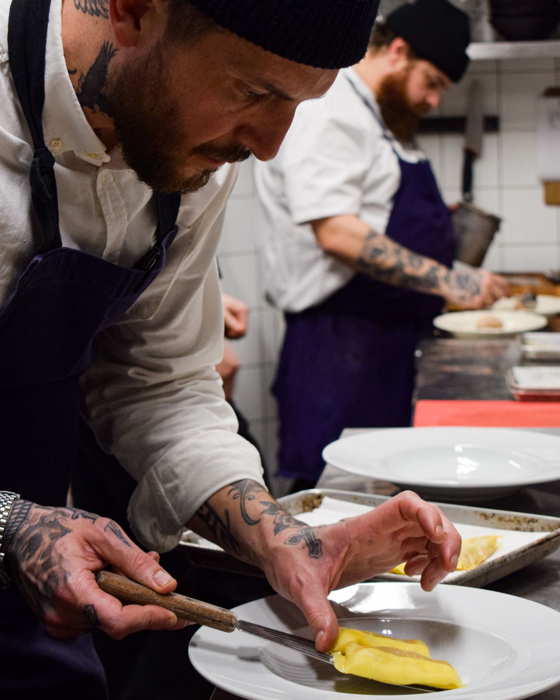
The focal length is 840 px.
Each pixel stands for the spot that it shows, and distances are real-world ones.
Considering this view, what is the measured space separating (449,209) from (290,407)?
97cm

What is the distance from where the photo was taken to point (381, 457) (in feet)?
4.18

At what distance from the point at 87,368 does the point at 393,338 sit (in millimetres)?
1876

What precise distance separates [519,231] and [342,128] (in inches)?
60.1

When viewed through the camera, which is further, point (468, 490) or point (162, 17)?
point (468, 490)

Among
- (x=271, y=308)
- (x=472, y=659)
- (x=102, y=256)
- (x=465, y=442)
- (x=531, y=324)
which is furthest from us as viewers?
(x=271, y=308)

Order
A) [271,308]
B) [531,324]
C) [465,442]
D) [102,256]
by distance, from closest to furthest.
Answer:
[102,256], [465,442], [531,324], [271,308]

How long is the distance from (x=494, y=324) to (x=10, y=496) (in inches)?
76.1

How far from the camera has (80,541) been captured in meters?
0.83

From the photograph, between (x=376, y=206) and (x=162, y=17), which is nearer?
(x=162, y=17)

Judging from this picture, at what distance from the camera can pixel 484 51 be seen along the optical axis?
11.0 ft

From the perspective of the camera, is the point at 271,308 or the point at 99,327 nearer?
the point at 99,327

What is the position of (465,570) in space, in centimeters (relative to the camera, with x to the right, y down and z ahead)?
(20, 24, 92)

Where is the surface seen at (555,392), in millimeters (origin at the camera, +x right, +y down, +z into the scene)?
(569, 88, 1729)

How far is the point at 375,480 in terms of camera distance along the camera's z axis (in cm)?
129

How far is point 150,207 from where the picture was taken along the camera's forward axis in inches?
43.2

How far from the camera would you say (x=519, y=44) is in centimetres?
337

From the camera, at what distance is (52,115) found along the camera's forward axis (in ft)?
3.08

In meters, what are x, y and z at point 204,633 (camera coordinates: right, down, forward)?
(-0.07, 0.26, 0.77)

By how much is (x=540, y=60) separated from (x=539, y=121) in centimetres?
27

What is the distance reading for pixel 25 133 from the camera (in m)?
0.95

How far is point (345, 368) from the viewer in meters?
2.98

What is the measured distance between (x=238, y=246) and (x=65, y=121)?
274 centimetres
